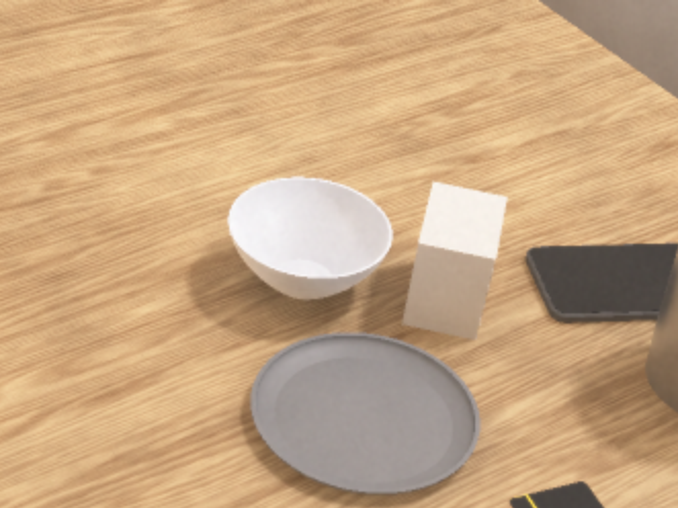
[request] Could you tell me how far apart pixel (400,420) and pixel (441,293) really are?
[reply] 0.101 m
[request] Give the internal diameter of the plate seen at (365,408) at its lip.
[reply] 0.137 m
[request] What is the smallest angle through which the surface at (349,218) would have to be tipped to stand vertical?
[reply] 32°
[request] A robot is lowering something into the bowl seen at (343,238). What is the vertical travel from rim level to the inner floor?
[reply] 0.045 m
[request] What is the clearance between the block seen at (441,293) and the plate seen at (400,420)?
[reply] 0.029 m
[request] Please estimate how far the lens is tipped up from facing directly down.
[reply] 53°
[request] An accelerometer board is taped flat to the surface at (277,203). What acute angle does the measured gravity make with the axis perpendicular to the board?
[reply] 60°
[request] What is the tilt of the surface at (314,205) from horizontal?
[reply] 58°
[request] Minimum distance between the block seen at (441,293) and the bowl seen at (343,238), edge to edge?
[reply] 0.018 m
